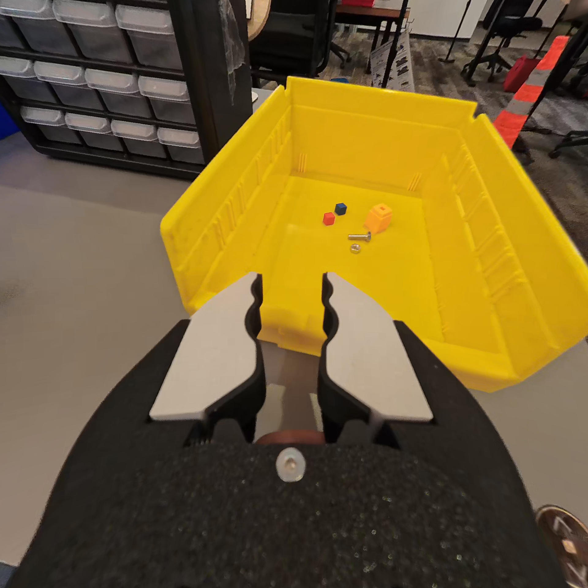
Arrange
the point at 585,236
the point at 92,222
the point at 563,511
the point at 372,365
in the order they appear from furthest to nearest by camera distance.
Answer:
the point at 585,236 > the point at 92,222 > the point at 563,511 > the point at 372,365

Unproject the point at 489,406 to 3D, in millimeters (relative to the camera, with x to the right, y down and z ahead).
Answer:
(144, 82, 181)

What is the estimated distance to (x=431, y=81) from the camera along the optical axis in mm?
3087

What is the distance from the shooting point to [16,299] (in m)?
0.213

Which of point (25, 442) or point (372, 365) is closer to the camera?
point (372, 365)

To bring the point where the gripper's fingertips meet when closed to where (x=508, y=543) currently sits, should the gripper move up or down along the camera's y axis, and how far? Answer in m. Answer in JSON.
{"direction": "down", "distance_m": 0.053}

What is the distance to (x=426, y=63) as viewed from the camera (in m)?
3.597

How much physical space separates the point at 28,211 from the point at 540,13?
6.120 m

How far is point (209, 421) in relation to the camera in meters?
0.062

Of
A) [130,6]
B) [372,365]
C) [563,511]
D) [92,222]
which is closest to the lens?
[372,365]

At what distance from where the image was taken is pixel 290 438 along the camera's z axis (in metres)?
0.160

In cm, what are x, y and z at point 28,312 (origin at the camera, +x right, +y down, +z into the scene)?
(-22.2, 1.5, 20.6)

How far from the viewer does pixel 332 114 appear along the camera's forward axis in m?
0.299

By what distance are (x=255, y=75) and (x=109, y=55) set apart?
1.769m

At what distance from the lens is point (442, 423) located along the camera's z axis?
61 millimetres

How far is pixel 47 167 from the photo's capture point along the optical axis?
33.5cm

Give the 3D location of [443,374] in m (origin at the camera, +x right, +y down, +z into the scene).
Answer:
(0.044, 0.024, 0.073)

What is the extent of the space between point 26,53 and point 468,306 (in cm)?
49.6

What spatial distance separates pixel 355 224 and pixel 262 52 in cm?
183.7

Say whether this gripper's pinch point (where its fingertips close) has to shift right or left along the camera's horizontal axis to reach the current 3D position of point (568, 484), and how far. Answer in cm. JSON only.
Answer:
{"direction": "right", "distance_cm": 17.3}

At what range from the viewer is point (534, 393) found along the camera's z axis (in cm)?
18.8

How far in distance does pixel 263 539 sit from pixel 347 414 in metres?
0.036

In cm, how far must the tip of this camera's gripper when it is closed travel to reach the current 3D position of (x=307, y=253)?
12.4

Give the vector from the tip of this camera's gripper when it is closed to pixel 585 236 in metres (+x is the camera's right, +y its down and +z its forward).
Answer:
(1.659, -0.315, 1.261)

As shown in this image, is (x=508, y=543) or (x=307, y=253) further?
(x=307, y=253)

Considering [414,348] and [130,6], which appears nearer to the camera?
[414,348]

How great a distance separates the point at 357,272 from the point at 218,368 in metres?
0.201
